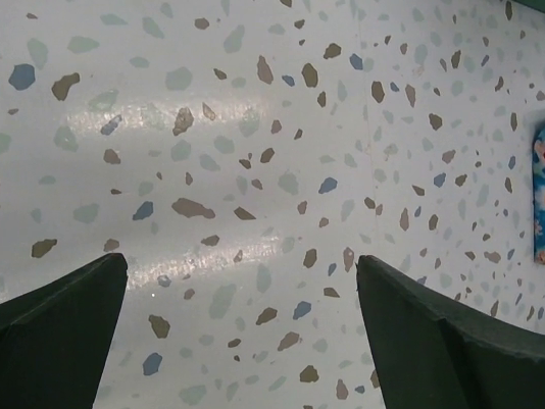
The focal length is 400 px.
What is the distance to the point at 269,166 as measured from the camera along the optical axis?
0.984 feet

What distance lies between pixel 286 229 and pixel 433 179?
0.170 metres

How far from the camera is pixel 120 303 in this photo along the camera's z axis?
141 millimetres

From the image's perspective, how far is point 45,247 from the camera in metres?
0.231

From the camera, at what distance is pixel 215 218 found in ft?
0.926

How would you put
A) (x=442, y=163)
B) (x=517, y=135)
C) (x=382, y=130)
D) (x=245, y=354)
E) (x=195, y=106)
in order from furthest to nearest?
1. (x=517, y=135)
2. (x=442, y=163)
3. (x=382, y=130)
4. (x=245, y=354)
5. (x=195, y=106)

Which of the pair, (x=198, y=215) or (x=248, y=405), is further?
(x=248, y=405)

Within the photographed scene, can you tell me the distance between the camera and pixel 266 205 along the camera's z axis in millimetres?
301

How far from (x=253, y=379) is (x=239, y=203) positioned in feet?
0.448

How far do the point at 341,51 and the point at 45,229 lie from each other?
25.5 centimetres

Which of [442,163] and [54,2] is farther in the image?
[442,163]

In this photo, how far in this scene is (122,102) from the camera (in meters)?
0.246

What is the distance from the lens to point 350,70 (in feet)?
1.087

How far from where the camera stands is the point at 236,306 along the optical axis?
0.294 metres

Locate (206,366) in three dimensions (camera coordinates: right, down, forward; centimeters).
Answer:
(-4.7, 11.7, 28.6)

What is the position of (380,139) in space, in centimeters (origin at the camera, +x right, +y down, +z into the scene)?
(9.5, -5.8, 35.1)

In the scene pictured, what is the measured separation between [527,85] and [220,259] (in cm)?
40.9

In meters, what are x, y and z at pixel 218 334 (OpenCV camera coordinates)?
(-0.039, 0.094, 0.289)

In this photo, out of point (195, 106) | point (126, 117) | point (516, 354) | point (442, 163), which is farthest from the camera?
point (442, 163)

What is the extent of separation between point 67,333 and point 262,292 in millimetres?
212

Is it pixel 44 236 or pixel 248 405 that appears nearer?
pixel 44 236

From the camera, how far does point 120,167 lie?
0.248m

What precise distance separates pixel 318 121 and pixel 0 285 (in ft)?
0.797
